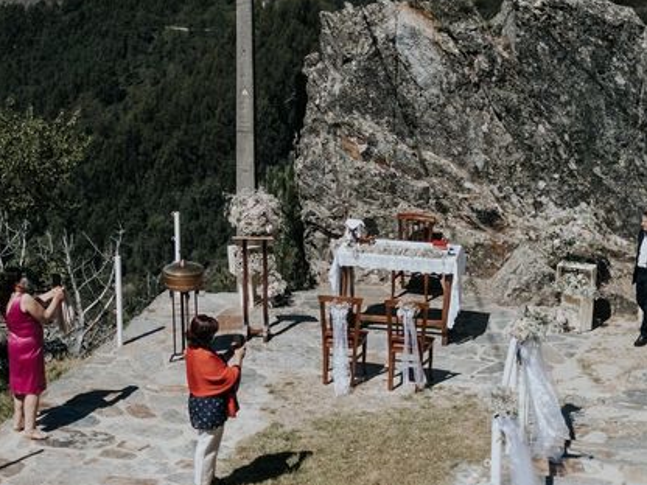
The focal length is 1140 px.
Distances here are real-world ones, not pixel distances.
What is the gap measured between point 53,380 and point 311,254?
6.15 metres

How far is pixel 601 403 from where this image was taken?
432 inches

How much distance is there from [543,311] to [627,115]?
23.9ft

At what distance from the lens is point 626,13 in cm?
1636

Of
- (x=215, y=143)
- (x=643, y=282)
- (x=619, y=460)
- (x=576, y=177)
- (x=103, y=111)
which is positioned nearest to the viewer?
(x=619, y=460)

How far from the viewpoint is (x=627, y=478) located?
882cm

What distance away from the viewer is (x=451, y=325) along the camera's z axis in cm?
1316

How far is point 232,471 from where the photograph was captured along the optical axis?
970 cm

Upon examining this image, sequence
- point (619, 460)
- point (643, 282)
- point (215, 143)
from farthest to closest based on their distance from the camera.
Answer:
1. point (215, 143)
2. point (643, 282)
3. point (619, 460)

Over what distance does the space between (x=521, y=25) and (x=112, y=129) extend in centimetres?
5183

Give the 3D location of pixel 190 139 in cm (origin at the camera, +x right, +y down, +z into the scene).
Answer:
(-695, -540, 5968)

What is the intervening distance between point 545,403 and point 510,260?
6.24 meters

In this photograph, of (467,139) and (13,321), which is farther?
(467,139)

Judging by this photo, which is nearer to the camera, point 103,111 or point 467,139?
point 467,139

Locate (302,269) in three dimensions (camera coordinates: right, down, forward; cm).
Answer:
(-34, 44, 1852)

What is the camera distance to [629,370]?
11.9 metres

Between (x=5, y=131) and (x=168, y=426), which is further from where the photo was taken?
(x=5, y=131)

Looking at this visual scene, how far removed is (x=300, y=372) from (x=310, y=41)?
47048 mm

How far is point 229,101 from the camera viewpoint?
6071 centimetres

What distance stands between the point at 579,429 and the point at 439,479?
1627 millimetres

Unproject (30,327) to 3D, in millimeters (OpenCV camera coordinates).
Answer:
(-2533, 732, 9874)

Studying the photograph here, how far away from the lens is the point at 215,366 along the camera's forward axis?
8705 millimetres

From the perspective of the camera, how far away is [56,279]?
42.0 ft
